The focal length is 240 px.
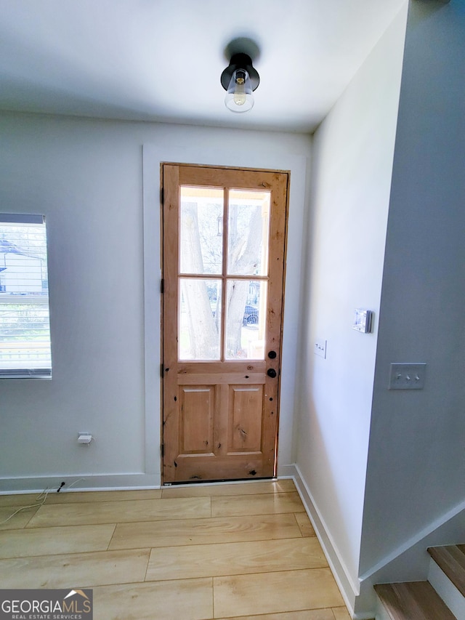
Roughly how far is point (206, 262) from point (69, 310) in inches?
38.1

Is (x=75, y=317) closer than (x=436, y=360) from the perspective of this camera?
No

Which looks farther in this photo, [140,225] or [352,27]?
[140,225]

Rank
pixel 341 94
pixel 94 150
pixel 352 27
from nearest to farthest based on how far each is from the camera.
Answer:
pixel 352 27, pixel 341 94, pixel 94 150

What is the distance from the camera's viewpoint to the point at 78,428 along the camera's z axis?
166 cm

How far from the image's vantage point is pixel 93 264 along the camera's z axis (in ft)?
5.22

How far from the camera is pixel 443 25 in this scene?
34.8 inches

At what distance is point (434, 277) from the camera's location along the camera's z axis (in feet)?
3.18

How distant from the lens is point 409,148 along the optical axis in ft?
2.99

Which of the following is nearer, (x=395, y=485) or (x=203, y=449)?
(x=395, y=485)

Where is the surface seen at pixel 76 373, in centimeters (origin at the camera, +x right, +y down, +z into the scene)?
(-106, 43, 163)

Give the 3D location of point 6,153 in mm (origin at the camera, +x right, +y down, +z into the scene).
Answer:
(-1400, -971, 1485)

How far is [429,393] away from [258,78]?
5.26ft

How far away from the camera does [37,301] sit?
5.18 feet

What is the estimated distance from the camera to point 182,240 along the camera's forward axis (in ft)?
5.31

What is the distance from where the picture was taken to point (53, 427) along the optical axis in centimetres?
164

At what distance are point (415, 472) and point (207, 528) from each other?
1167 millimetres

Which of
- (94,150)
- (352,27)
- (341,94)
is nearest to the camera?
(352,27)

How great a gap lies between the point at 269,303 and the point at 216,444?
1.09 metres

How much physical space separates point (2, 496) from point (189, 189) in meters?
2.40

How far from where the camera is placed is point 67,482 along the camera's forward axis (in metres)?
1.67

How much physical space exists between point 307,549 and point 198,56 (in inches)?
100

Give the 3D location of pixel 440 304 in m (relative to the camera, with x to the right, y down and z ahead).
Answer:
(0.85, -0.02, 0.98)
